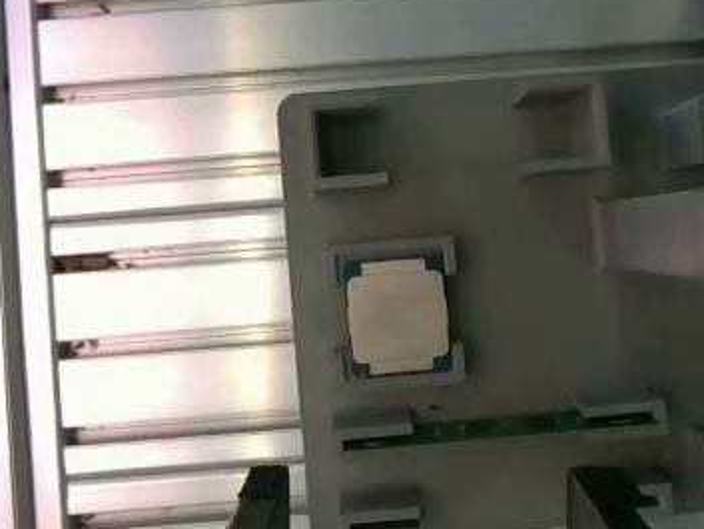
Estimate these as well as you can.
* **camera-to-spot at pixel (102, 182) distance (cm):** 37.0
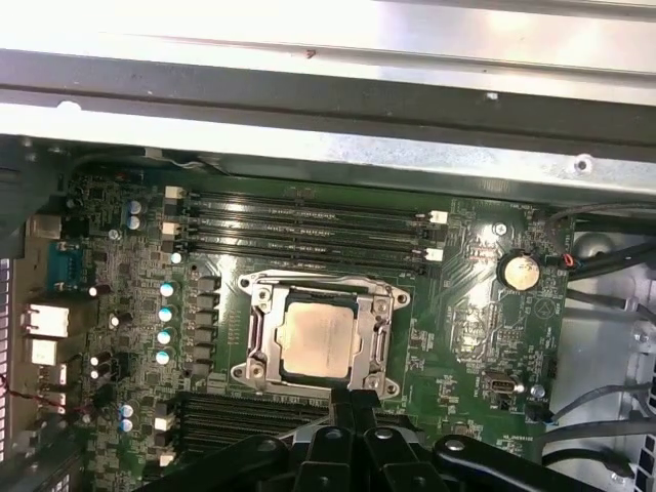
* **camera-to-spot at pixel (473, 198) distance (cm):** 23.2
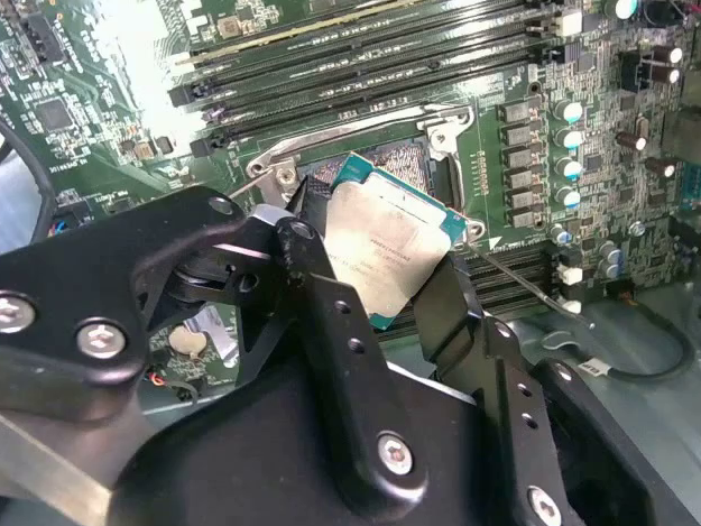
* **camera-to-spot at pixel (208, 219) distance (cm):** 10.0
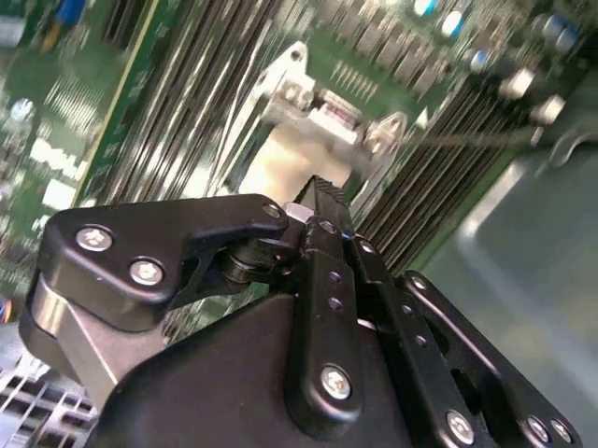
* **camera-to-spot at pixel (163, 236) distance (cm):** 8.2
